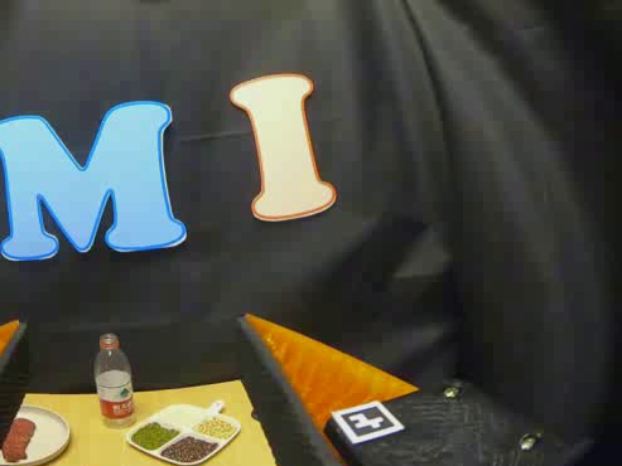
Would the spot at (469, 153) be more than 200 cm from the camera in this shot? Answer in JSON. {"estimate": false}
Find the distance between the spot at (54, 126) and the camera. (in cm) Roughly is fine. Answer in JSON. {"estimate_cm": 59}
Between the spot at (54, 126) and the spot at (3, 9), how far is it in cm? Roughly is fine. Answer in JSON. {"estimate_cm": 31}
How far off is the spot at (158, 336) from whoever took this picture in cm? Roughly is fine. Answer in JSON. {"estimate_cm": 72}
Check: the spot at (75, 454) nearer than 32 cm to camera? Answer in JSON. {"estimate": false}
